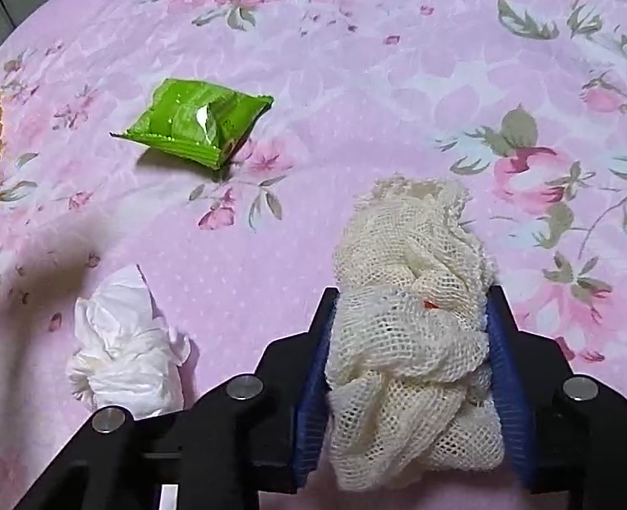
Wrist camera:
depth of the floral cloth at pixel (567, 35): 18.8 cm
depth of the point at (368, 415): 9.4 cm
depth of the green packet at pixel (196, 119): 18.7 cm
